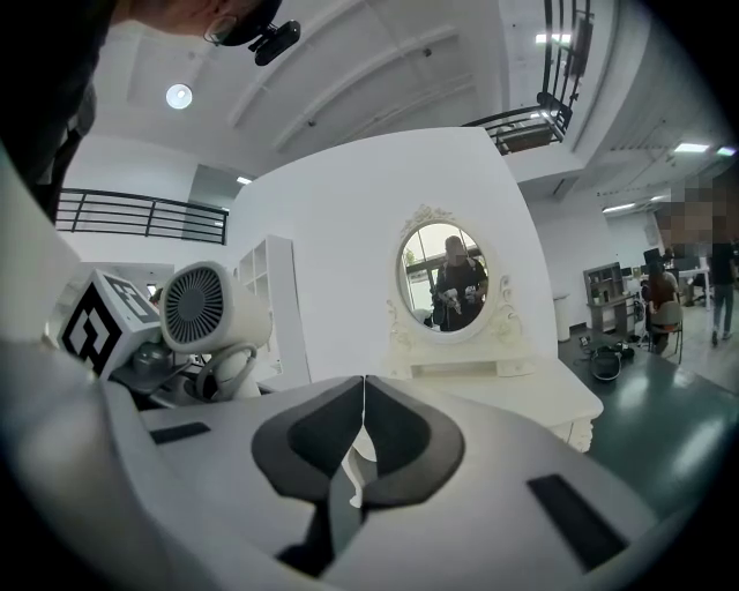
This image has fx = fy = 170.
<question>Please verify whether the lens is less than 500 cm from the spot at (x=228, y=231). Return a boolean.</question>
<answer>true</answer>
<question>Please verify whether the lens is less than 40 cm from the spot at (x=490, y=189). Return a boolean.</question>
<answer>false</answer>
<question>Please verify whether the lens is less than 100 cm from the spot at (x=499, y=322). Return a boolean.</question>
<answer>true</answer>
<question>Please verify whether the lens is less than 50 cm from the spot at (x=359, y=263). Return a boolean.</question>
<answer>false</answer>
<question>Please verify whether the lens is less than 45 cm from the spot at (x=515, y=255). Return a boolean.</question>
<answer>false</answer>
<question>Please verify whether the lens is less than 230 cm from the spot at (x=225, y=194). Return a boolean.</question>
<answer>false</answer>
